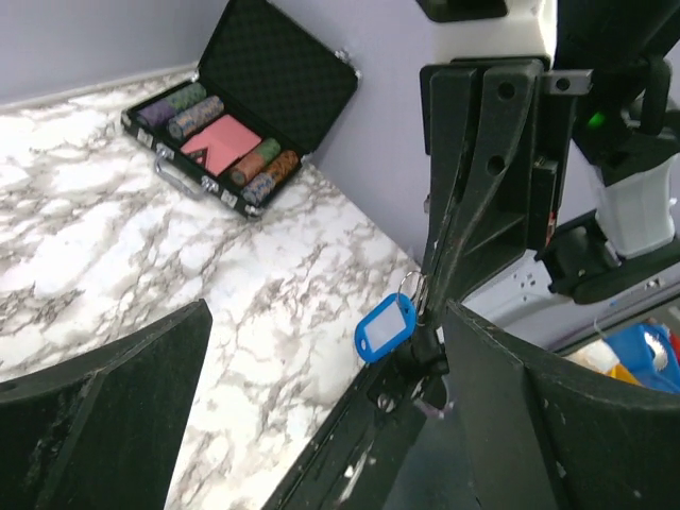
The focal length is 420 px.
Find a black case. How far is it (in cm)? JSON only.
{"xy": [279, 82], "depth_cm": 86.0}
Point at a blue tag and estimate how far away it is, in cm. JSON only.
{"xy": [388, 324], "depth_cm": 19.7}
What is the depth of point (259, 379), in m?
0.627
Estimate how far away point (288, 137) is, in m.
0.901
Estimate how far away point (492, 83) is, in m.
0.188
